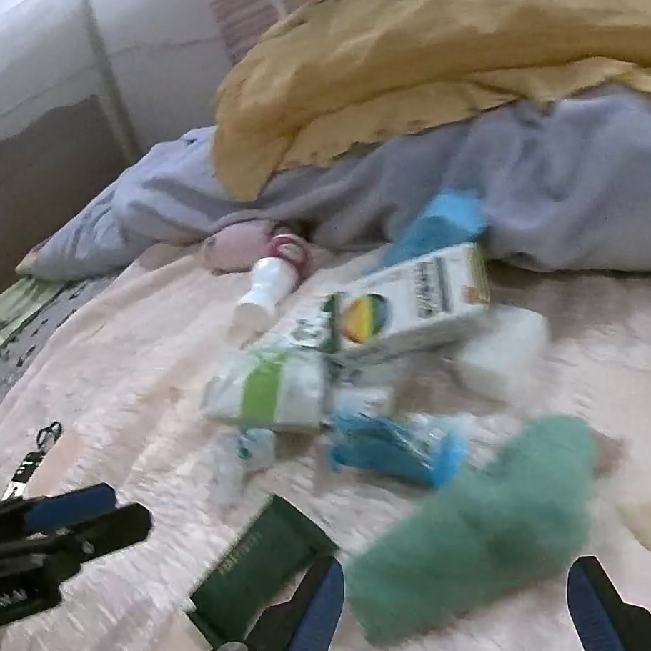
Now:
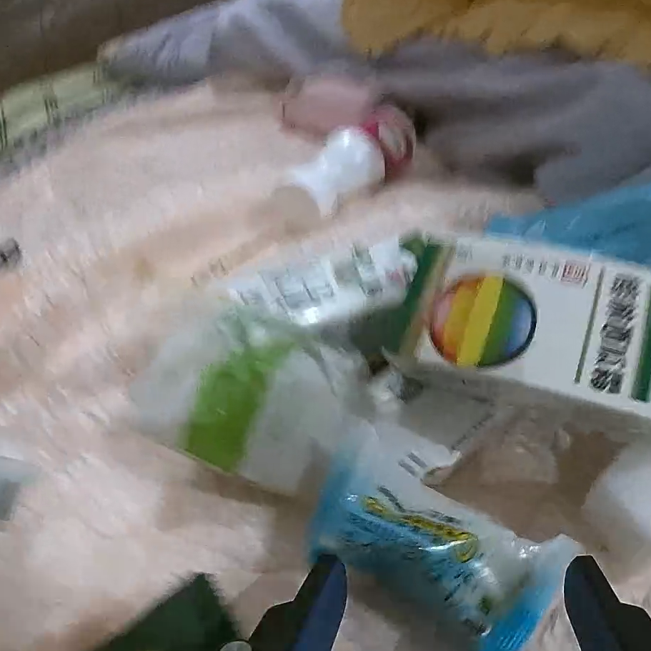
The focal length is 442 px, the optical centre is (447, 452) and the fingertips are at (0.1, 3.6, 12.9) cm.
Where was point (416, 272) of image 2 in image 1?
[331, 315]
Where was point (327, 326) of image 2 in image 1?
[302, 347]
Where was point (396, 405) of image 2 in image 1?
[350, 384]
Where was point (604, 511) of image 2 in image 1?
[473, 377]
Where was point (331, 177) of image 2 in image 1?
[266, 289]
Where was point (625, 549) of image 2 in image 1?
[492, 390]
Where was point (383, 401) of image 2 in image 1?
[343, 384]
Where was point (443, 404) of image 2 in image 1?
[372, 373]
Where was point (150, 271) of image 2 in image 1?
[178, 391]
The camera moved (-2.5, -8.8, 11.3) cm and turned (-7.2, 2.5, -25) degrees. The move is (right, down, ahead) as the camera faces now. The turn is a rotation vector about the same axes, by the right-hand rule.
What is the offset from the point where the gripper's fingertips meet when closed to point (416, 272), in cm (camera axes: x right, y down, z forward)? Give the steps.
Match in image 1: (331, 315)
Lens distortion: too large to triangulate
Estimated depth ≈ 13.6 cm
Right of the camera ≈ -1.0 cm
Down from the camera ≈ -5.9 cm
Offset = (right, down, depth) - fingertips = (-1.0, -5.9, 13.6) - (0.1, 3.6, 12.9) = (-1.1, -9.5, 0.7) cm
Between the fingers? no
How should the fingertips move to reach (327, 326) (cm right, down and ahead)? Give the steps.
Match in image 1: (302, 347)
Lens distortion: too large to triangulate
Estimated depth ≈ 14.8 cm
Right of the camera ≈ -4.3 cm
Down from the camera ≈ -4.4 cm
Offset = (right, down, depth) - fingertips = (-4.3, -4.4, 14.8) - (0.1, 3.6, 12.9) = (-4.4, -8.0, 1.9) cm
Between the fingers? no
